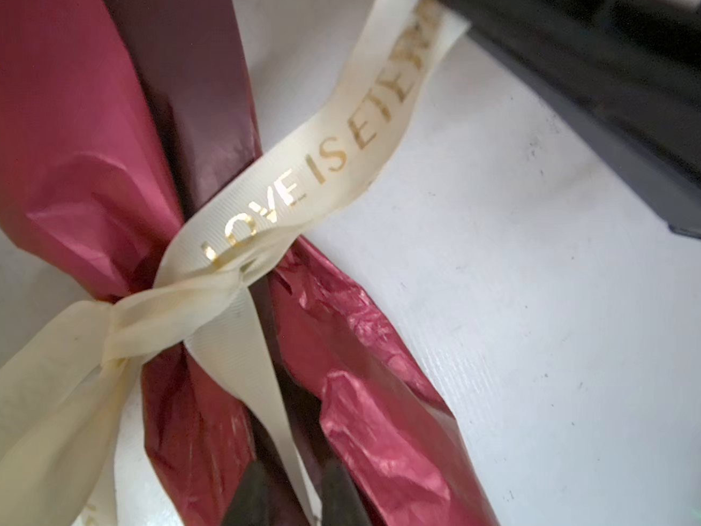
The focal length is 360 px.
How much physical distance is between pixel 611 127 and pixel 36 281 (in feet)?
0.566

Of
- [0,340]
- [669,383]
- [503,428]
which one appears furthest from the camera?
[669,383]

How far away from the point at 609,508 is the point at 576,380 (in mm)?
78

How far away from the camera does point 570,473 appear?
8.79 inches

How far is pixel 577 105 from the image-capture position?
0.257ft

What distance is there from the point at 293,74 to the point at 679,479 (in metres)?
0.330

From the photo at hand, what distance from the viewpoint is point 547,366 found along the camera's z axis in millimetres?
218

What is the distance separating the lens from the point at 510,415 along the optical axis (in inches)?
8.13

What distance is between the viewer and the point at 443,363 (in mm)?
190

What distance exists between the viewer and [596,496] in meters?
0.231

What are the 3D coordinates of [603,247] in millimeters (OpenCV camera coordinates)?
(146, -8, 239)

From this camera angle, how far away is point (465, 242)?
0.649ft

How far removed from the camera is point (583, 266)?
0.761 ft

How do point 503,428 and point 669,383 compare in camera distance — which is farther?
point 669,383

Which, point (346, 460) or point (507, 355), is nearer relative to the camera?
point (346, 460)

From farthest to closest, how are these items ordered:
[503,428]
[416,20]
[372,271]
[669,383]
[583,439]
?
[669,383], [583,439], [503,428], [372,271], [416,20]

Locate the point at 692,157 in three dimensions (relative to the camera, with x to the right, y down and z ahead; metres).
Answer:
(0.060, -0.017, 0.075)

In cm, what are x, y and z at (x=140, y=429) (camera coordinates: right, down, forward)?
(-8.4, 6.2, 12.9)

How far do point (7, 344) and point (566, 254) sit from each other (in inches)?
10.73

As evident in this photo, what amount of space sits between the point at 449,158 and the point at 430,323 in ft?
0.260

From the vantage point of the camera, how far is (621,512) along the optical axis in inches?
9.43

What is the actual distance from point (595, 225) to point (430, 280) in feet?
0.382

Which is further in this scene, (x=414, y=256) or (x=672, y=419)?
(x=672, y=419)
